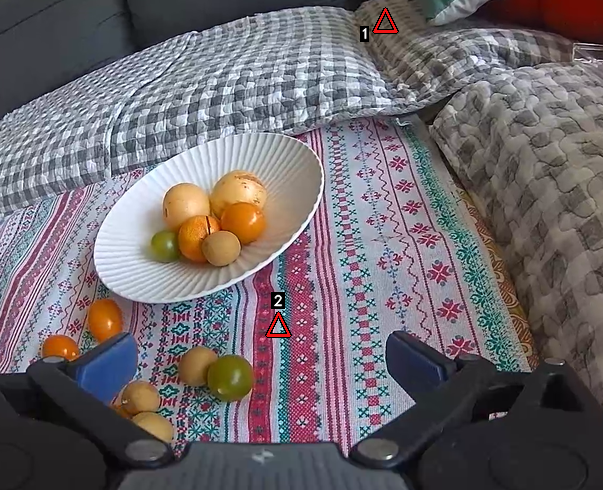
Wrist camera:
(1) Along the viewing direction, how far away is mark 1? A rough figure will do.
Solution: 24 inches
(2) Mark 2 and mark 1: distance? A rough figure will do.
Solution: 23 inches
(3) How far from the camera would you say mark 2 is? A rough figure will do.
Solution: 11 inches
